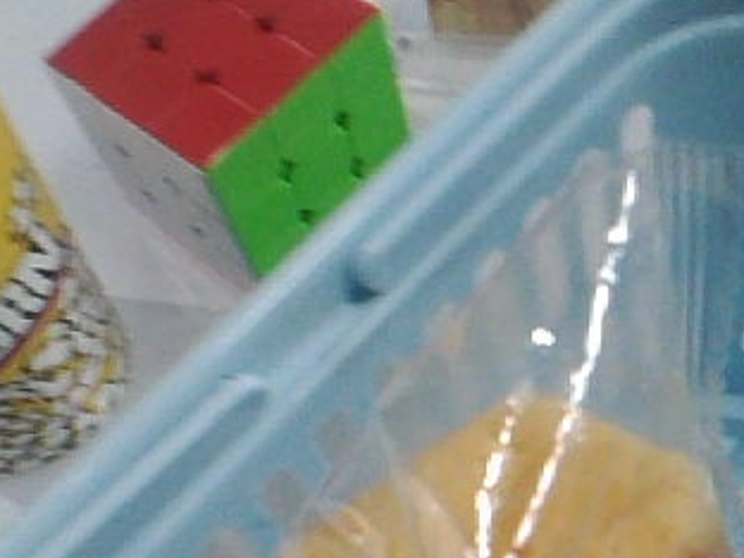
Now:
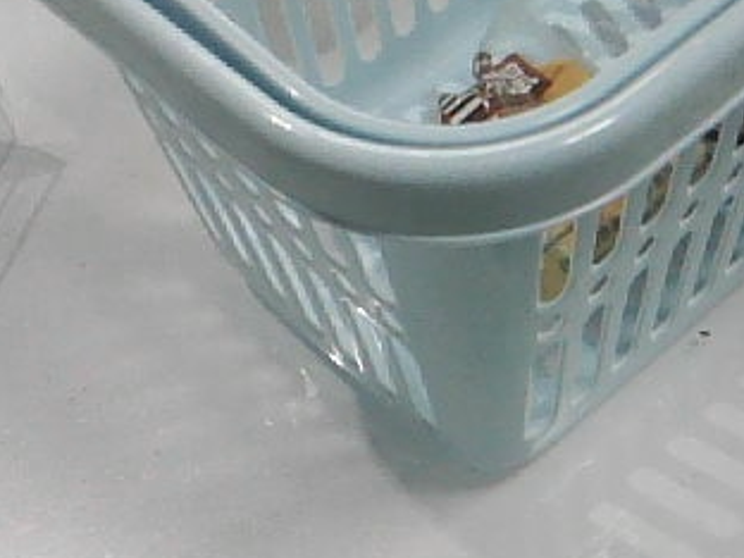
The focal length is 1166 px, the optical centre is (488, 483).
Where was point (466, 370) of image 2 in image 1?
out of view
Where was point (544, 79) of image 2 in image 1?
out of view
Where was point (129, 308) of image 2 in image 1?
out of view
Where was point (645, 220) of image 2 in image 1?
out of view
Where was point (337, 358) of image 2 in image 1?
out of view
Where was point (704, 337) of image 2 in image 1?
out of view
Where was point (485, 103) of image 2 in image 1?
out of view
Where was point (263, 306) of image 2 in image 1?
out of view
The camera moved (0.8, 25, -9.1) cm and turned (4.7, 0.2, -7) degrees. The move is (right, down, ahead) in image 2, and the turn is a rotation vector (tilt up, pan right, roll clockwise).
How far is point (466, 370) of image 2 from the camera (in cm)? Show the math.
Same point in image 1: out of view, so can't triangulate
Estimated depth ≈ 33.1 cm
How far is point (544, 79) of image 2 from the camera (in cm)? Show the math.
Same point in image 1: out of view, so can't triangulate
Estimated depth ≈ 41.5 cm
